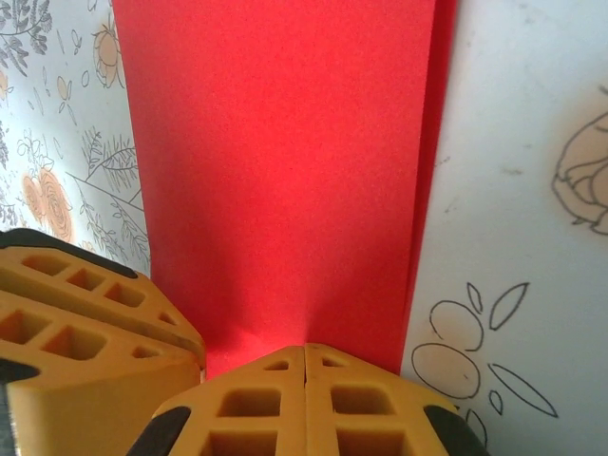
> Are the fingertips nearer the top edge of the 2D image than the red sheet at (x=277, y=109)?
no
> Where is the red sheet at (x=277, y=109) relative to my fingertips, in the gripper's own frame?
left by 0.2 in / up by 2.3 in / forward by 0.5 in
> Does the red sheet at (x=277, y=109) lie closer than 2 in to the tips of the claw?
no
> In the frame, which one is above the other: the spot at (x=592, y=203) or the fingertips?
the spot at (x=592, y=203)
